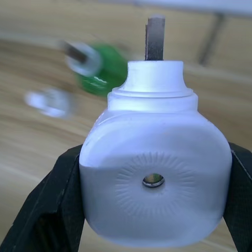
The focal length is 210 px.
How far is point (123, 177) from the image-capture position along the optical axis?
0.247 feet

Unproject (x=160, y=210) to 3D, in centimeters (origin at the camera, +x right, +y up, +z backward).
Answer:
(1.3, -3.3, -7.9)

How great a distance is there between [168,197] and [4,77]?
220mm

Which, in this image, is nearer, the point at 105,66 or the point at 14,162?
the point at 105,66

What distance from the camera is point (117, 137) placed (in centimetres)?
7.2

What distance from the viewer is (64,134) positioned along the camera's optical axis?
8.03 inches

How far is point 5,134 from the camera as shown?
0.222 meters

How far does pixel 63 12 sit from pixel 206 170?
0.683 ft

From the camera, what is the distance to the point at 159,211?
0.079 m

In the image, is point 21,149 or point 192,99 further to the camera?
point 21,149

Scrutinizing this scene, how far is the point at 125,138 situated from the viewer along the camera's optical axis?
0.234ft

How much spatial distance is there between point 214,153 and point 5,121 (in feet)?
0.721

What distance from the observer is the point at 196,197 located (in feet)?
0.251

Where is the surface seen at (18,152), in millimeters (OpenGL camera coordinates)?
(-114, -29, -219)

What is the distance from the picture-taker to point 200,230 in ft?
0.262
